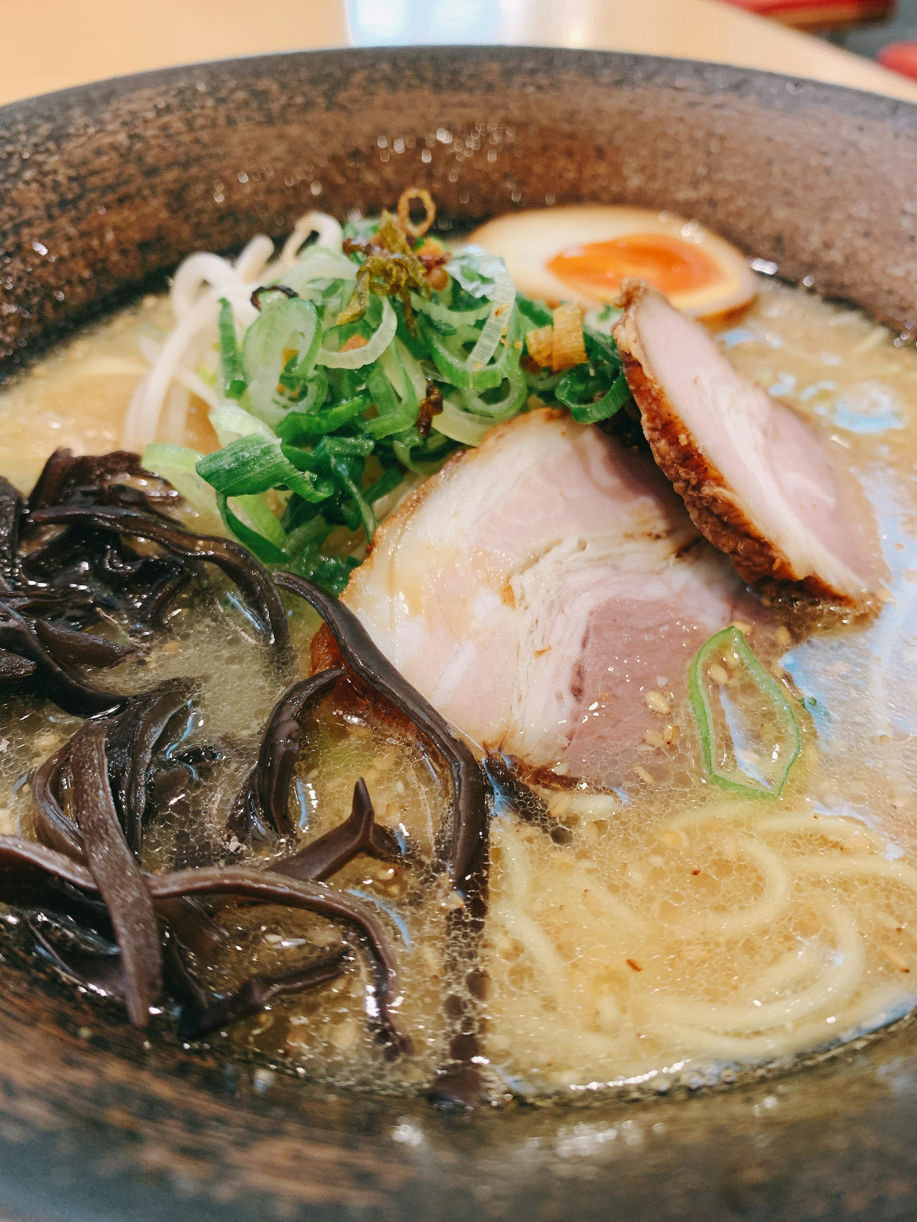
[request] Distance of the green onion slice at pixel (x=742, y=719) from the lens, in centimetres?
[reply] Approx. 15.6 cm
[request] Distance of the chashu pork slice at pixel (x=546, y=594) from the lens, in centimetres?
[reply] Approx. 15.8 cm
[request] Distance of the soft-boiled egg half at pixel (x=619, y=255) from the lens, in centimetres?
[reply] Approx. 23.0 cm
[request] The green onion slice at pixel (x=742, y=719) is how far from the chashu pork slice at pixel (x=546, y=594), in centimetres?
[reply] Approx. 3.3 cm
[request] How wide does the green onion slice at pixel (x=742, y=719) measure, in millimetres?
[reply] Approx. 14 mm
